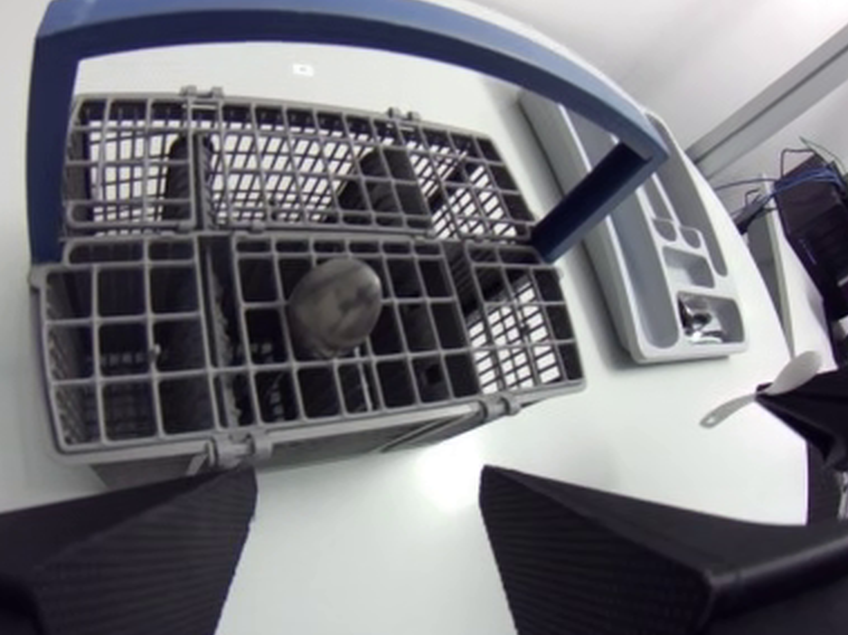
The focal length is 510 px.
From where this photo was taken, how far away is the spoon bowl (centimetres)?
15.5 centimeters.
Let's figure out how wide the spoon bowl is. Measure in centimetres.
2.8 centimeters.
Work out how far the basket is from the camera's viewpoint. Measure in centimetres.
16.4 centimeters.
